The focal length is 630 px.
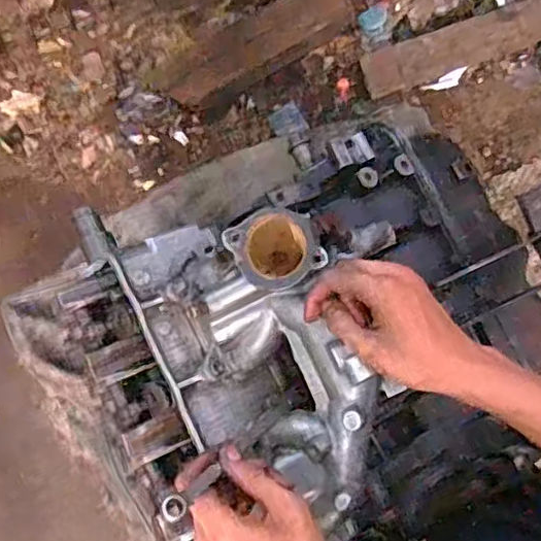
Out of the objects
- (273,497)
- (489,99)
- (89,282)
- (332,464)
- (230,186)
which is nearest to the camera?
(273,497)

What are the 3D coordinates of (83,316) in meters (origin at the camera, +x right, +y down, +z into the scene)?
(-0.161, 0.040, 0.571)

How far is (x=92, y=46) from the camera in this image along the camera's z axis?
1.427 metres

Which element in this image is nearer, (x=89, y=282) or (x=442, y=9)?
(x=89, y=282)

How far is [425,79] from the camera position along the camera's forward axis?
1392 mm

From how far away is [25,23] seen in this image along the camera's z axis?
1.382m

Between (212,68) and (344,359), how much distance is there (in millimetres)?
1102

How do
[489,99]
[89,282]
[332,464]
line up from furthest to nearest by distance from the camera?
[489,99] → [89,282] → [332,464]

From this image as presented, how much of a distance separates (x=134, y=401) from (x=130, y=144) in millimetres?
989

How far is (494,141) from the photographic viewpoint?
4.511 feet

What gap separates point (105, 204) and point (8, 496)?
2.068 ft

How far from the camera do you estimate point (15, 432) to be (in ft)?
4.486

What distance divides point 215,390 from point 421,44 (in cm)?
111.2

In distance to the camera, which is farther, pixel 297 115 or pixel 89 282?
pixel 297 115

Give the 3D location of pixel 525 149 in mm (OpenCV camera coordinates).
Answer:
(565, -267, 1361)

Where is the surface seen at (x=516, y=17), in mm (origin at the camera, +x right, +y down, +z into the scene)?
(559, -575, 1393)

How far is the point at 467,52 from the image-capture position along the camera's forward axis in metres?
1.391

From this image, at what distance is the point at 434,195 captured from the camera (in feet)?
2.118

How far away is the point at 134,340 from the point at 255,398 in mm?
113

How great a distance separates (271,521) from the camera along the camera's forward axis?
41.6cm

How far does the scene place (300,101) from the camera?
4.672 feet

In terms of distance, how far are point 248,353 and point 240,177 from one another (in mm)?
346
